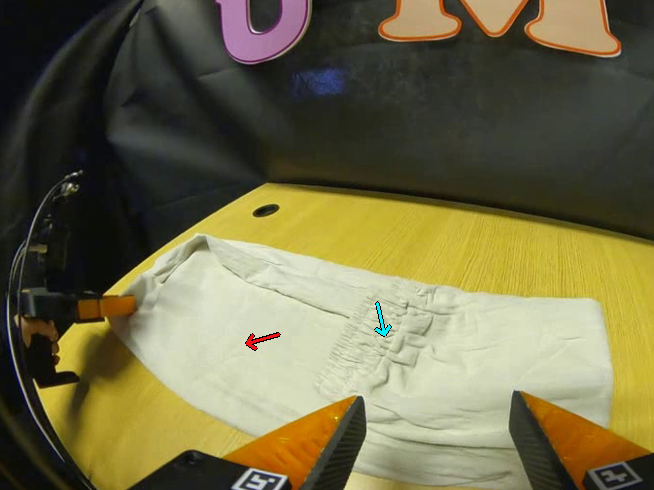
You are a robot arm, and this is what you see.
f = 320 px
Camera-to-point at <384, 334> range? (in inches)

Approximately 10.4 in.

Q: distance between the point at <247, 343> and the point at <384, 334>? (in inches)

Approximately 6.5 in.

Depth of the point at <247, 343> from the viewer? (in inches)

Approximately 13.1 in.

